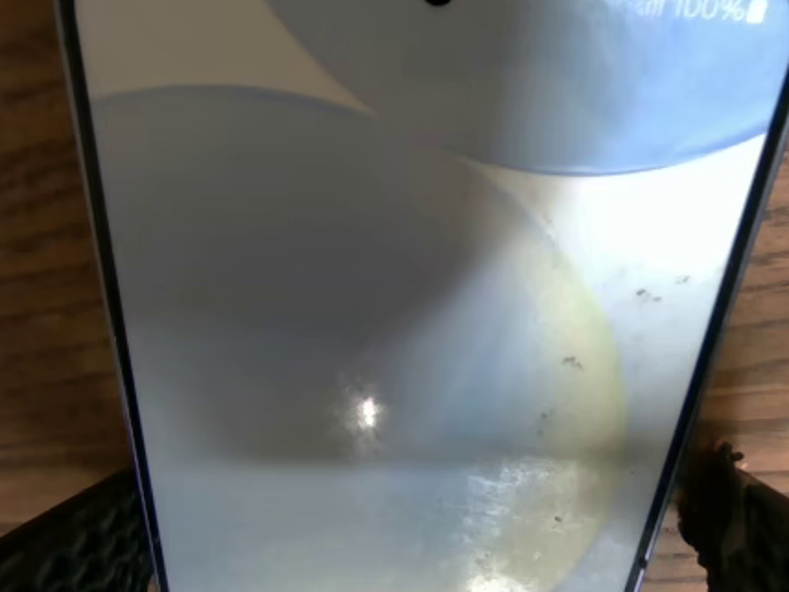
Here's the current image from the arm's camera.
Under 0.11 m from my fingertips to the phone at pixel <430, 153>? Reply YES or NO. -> YES
